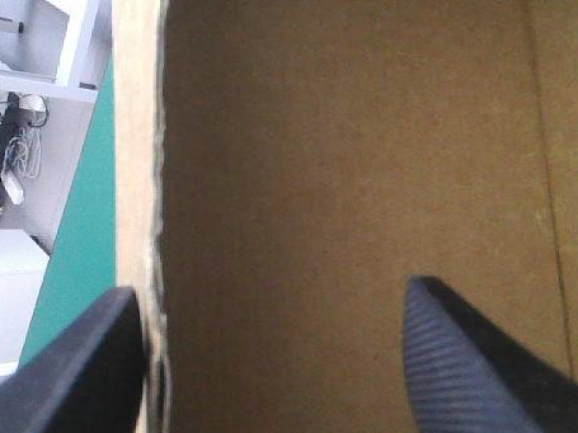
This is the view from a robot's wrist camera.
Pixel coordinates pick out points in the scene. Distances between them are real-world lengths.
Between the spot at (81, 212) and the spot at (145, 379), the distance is 51 cm.
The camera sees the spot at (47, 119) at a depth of 288 cm.
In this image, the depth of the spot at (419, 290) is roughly 11 cm.
